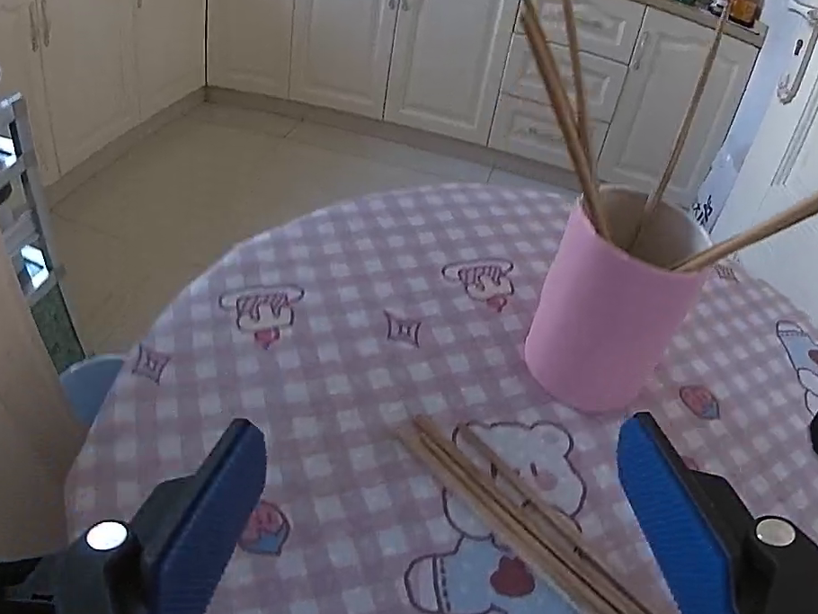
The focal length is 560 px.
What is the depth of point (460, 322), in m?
0.344
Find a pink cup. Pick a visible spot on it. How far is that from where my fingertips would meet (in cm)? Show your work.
Where the fingertips would meet: pixel (441, 421), depth ~ 13.1 cm
Pink cup: pixel (609, 312), depth ~ 26.2 cm
Ahead = object depth - fingertip depth = 26.2 - 13.1 = 13.1 cm
Right of the fingertips ~ 8.1 cm
Down from the fingertips ~ -1.8 cm
Straight-line distance = sqrt(ahead**2 + right**2 + down**2) = sqrt(13.1**2 + 8.1**2 + (-1.8)**2) = 15.5 cm
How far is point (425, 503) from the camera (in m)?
0.245
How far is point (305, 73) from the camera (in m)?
1.919
